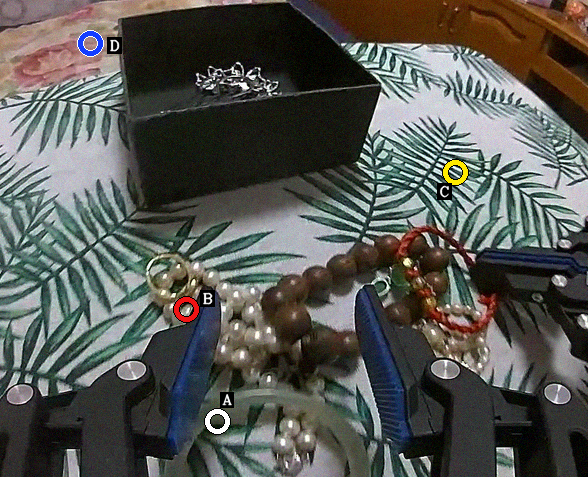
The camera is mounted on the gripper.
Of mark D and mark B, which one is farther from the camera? mark D
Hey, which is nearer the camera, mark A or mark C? mark A
